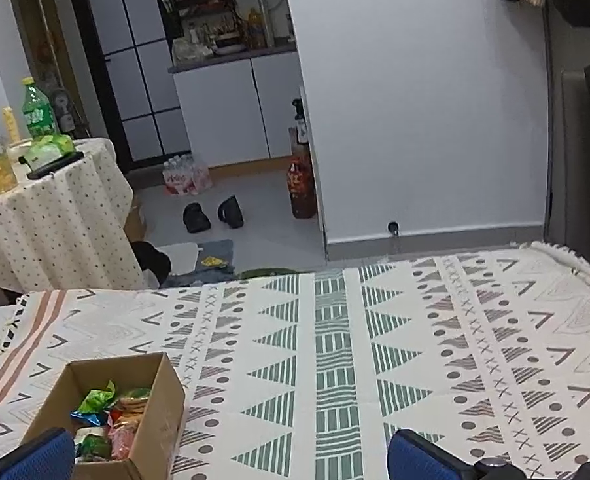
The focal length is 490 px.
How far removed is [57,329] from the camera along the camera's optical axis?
35.02 inches

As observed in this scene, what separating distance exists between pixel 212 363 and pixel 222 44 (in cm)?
263.0

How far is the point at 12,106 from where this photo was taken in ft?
5.58

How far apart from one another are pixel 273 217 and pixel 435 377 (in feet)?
6.01

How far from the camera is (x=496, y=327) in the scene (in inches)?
27.40

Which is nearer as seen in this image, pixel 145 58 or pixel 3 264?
pixel 3 264

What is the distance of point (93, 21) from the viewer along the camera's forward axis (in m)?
3.12

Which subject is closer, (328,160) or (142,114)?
(328,160)

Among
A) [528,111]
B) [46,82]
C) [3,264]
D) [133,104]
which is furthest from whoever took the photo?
[133,104]

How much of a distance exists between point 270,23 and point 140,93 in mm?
1078

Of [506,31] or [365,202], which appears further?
[365,202]

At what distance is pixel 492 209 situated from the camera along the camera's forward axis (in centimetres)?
184.7

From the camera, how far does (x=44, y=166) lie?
1.07m

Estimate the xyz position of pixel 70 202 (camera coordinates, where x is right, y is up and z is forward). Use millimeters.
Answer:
(-529, 101, 1077)

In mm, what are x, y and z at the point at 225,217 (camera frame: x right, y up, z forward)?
(-331, 110, 2350)

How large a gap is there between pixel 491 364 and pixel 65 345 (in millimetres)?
744

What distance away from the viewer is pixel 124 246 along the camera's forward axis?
4.054 feet

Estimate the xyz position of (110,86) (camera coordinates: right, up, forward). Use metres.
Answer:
(-1.330, 1.189, 3.345)

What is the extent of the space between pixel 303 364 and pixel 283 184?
7.092ft

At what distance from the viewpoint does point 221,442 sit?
0.57 meters

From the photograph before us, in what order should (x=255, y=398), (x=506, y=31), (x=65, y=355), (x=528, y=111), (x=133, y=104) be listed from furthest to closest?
(x=133, y=104) → (x=528, y=111) → (x=506, y=31) → (x=65, y=355) → (x=255, y=398)

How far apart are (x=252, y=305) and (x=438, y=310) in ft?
1.07

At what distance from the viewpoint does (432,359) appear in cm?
65.9
